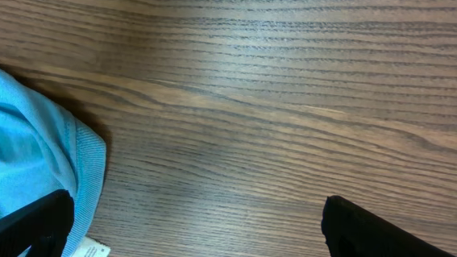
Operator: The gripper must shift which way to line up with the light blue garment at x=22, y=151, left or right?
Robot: left
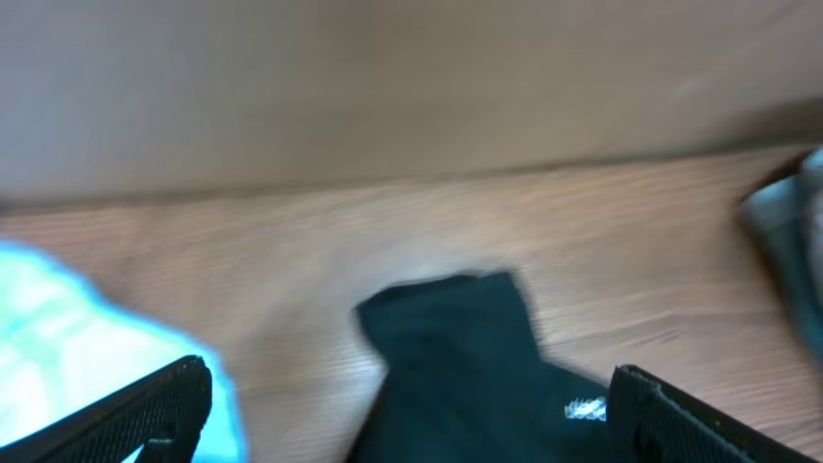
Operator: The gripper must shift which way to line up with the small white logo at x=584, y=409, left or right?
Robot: right
